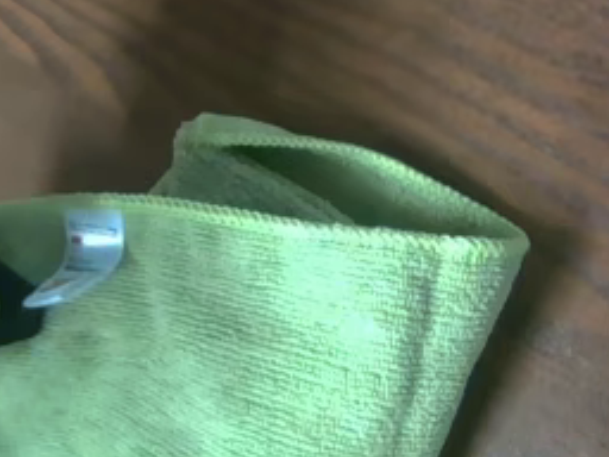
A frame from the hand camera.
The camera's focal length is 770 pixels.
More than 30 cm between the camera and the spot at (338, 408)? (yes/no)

No.

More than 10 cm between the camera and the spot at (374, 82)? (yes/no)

Yes.

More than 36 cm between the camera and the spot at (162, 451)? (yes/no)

No.

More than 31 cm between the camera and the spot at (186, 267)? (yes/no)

No.

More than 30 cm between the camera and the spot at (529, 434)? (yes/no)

No.

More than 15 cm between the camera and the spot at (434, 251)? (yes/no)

Yes.

